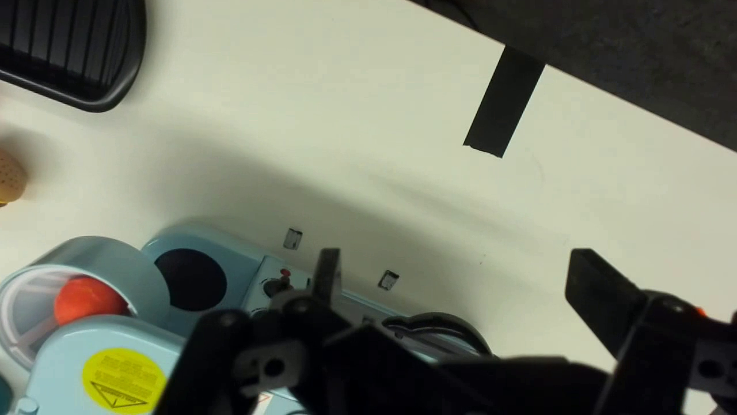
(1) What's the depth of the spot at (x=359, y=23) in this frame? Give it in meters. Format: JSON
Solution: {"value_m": 0.437}
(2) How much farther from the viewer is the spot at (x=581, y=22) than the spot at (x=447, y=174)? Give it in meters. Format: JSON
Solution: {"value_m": 0.674}
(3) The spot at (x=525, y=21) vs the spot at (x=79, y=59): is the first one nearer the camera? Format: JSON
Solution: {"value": false}
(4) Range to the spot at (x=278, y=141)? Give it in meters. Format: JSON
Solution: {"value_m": 0.478}
